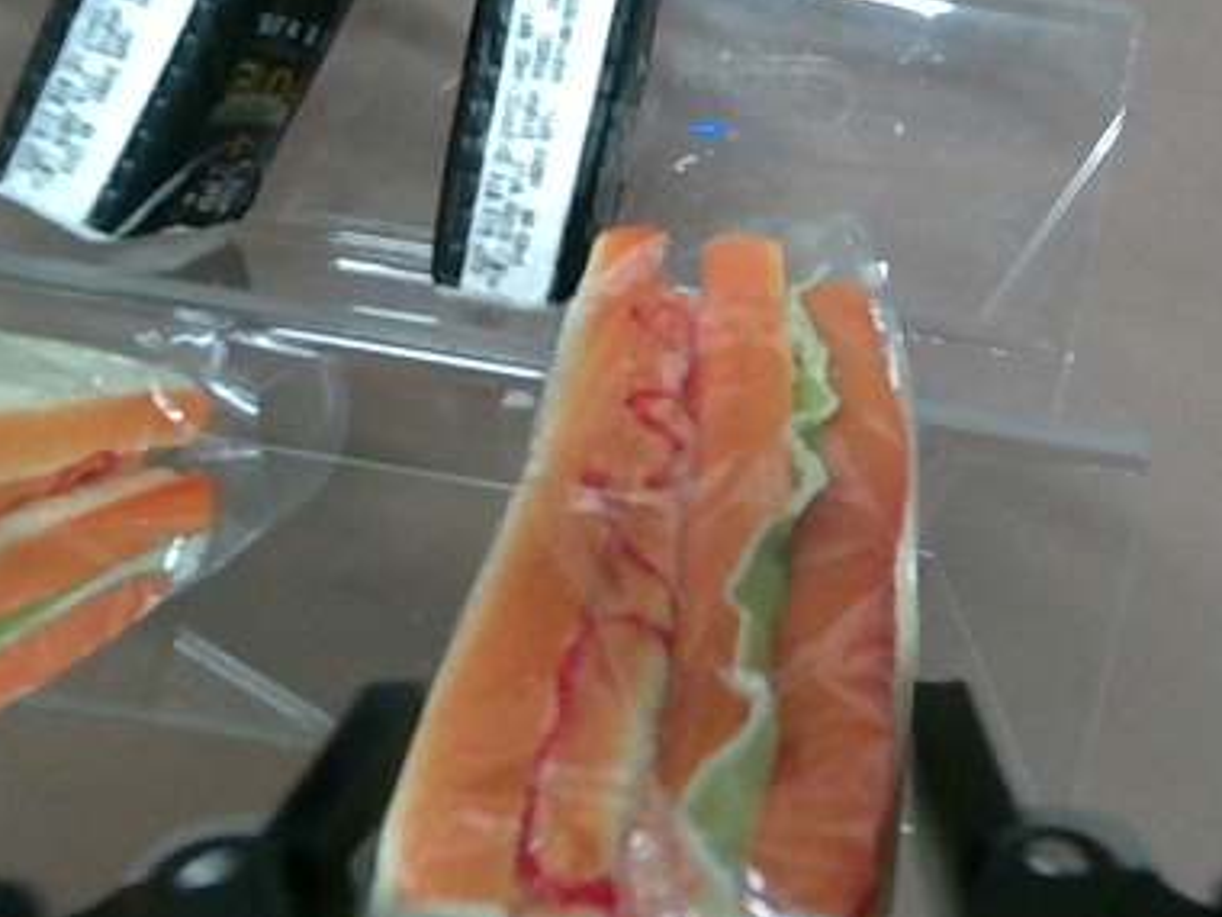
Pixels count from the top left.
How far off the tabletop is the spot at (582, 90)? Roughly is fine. 0.14 m
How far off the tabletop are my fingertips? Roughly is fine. 0.21 m
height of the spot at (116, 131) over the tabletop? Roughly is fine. 0.14 m
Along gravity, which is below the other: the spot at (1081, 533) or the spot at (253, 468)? the spot at (1081, 533)
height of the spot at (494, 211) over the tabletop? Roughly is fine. 0.14 m
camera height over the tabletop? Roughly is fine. 0.35 m
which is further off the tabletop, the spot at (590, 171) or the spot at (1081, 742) the spot at (590, 171)
